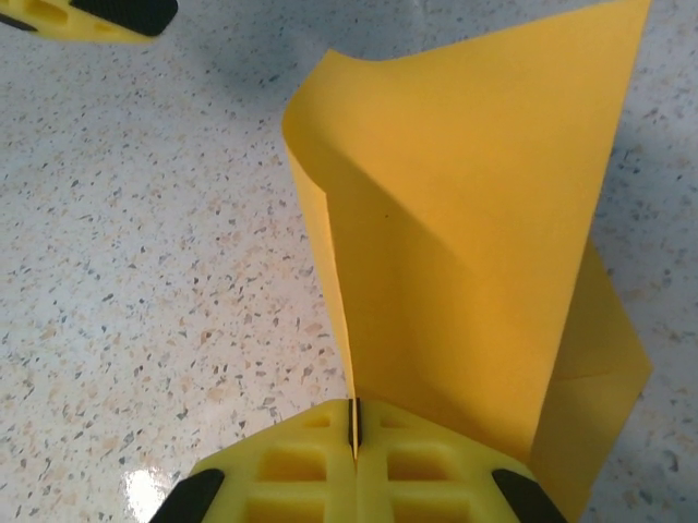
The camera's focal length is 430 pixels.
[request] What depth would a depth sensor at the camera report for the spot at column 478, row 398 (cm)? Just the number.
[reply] 10.2
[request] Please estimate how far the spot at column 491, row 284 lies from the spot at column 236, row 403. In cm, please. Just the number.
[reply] 8.2
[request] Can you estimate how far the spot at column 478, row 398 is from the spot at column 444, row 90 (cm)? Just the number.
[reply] 8.2
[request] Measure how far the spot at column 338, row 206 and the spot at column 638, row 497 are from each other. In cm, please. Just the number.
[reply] 10.2
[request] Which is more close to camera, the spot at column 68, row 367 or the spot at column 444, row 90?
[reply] spot at column 444, row 90
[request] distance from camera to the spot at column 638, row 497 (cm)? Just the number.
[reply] 9.7
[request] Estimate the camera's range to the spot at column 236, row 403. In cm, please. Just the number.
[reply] 12.8
